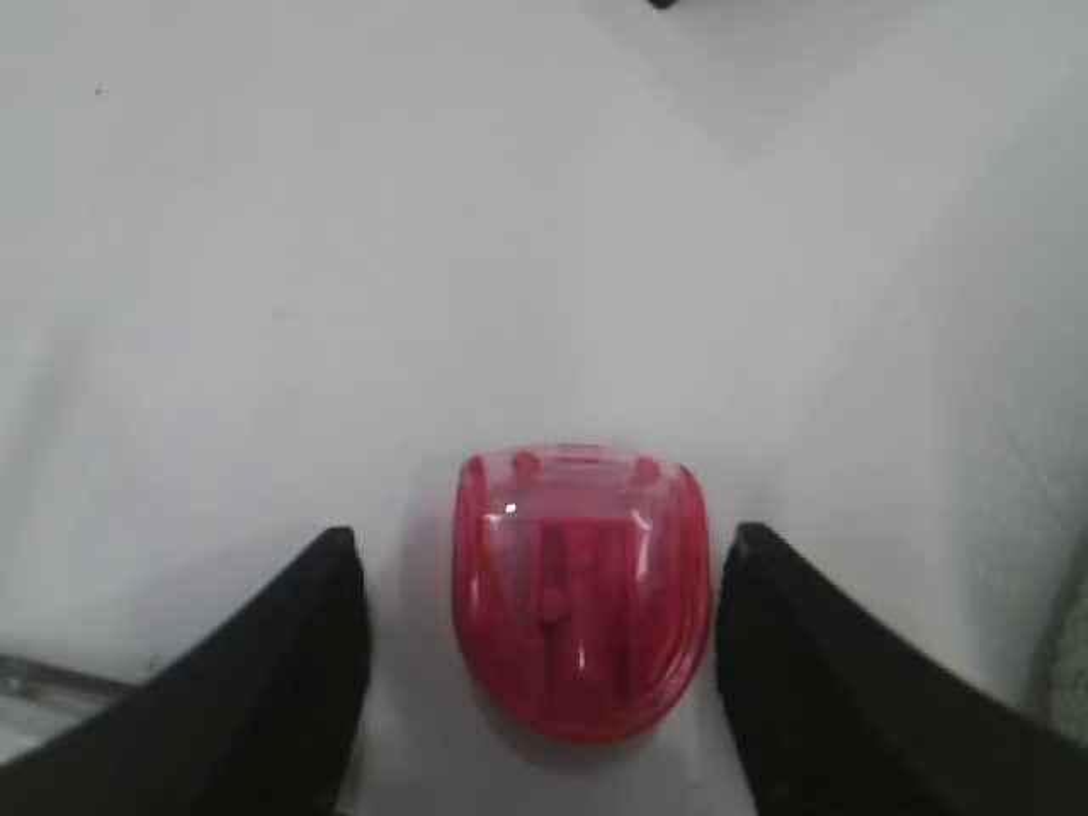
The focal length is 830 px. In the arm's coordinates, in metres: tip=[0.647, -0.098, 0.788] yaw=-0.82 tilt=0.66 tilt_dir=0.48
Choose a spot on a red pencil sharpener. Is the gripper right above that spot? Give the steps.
Red pencil sharpener: at (578, 595)
Going straight down, the gripper lands at: (539, 551)
Gap right in the image ≈ 0.004 m
Gap up in the image ≈ -0.006 m
Image right, in the arm's axes = (cos(yaw), sin(yaw)) = (cos(-0.82), sin(-0.82)) = (0.682, -0.731)
Image up, in the arm's axes = (-sin(yaw), cos(yaw)) = (0.731, 0.682)
Move = gap right × image right + gap up × image up = 0.004 × (0.682, -0.731) + (-0.006) × (0.731, 0.682) = (-0.002, -0.007) m
Goal = tip + move = (0.647, -0.098) + (-0.002, -0.007) = (0.645, -0.105) m
Length of the move = √((-0.002)² + (-0.007)²) = 0.007 m
Lined up (within 0.02 m)? 0.007 < 0.02, so yes
